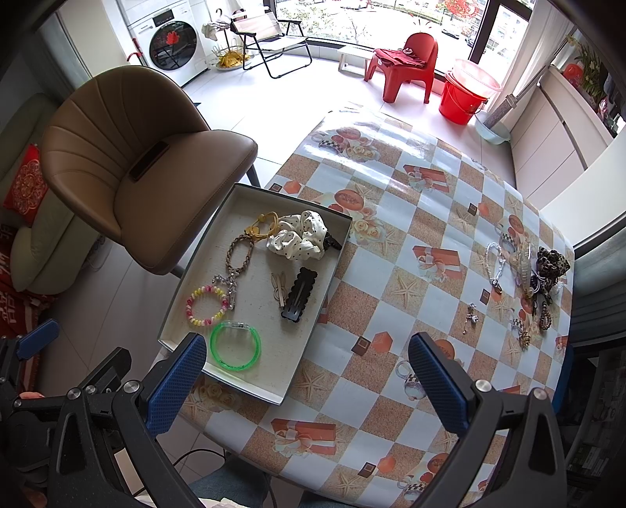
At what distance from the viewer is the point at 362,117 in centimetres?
47.2

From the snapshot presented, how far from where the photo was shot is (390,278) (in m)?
0.362

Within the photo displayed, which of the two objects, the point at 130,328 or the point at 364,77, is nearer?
the point at 130,328

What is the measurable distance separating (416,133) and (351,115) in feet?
0.520

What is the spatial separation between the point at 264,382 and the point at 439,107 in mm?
1966

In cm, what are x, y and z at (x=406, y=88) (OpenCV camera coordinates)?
(78.5, -140.4, 139.2)

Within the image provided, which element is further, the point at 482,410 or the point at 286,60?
the point at 286,60

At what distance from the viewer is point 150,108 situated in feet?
1.782

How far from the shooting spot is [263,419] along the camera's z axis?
0.296 meters

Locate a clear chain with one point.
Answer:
(494, 262)

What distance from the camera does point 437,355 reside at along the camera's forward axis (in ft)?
0.269

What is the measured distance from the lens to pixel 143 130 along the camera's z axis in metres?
0.601

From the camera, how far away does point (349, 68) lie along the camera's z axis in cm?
146.9

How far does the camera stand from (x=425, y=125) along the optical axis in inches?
48.98

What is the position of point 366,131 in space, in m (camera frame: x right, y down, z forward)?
(0.131, -0.296, 0.456)

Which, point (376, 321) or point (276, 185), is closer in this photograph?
point (376, 321)

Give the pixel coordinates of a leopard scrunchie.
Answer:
(551, 263)

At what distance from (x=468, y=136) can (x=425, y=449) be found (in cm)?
180.7

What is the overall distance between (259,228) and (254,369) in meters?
0.220

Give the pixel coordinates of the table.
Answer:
(395, 219)
